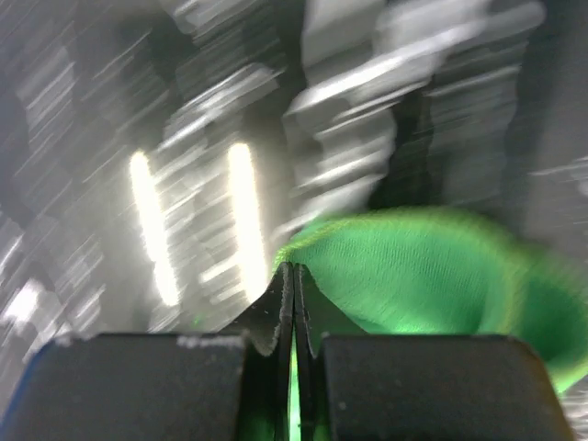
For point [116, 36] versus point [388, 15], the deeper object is point [116, 36].
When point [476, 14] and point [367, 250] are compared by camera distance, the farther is point [367, 250].
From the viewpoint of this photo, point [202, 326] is 19.0 cm away.
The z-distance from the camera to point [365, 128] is 13.4 cm.
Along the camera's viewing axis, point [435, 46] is 11.9 cm out.
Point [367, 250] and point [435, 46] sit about 7.8 cm from each other.
